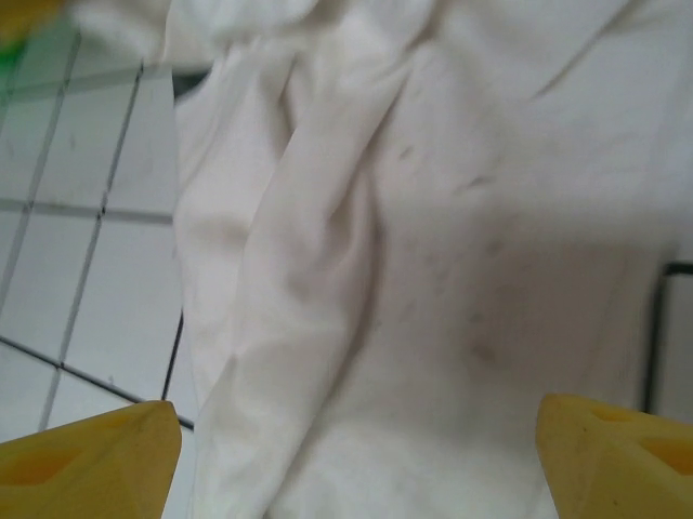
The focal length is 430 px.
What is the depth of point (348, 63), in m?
0.199
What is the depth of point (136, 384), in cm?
22.5
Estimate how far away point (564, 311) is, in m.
0.136
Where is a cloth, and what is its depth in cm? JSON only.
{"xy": [434, 191], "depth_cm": 16.5}
